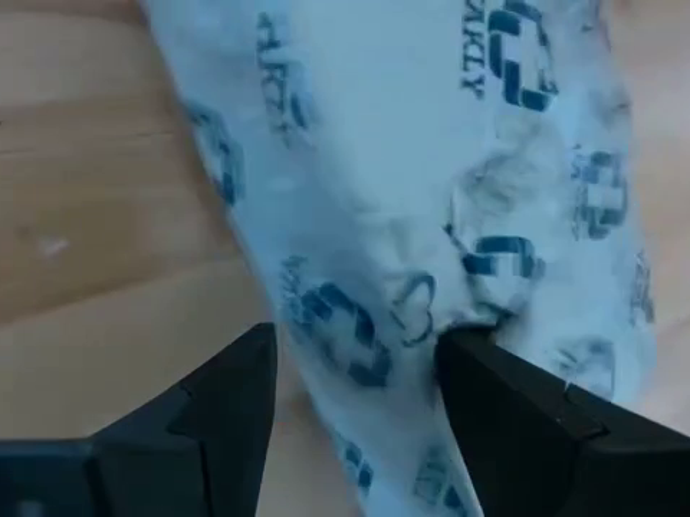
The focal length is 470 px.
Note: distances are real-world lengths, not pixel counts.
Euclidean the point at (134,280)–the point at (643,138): 22.2 cm.
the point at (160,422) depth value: 6.0 cm.
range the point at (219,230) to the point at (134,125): 3.5 cm.
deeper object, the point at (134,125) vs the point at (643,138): The point at (643,138).
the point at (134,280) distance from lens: 11.8 cm.
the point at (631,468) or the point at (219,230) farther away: The point at (219,230).
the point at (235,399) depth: 7.1 cm.
